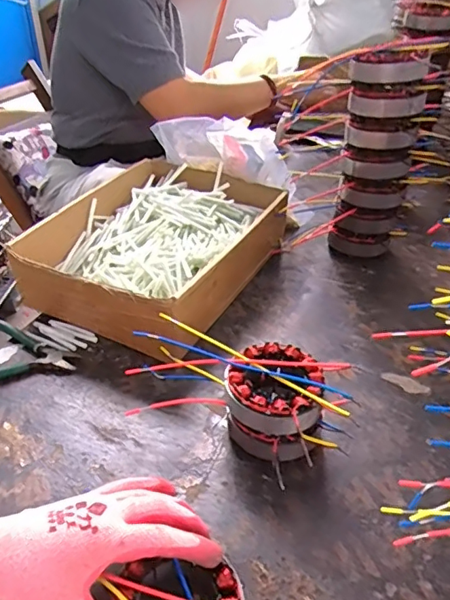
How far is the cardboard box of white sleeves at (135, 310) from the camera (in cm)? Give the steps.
Opposite edges: (5, 247), (279, 245)
Actual size ≈ 36.9 cm
Apparent size = √((279 − 5)² + (247 − 245)²) = 274 px
Focal length ≈ 520 px
Distance = focal length × actual size ÷ apparent size = 520 × 36.9 ÷ 274 = 70.0 cm
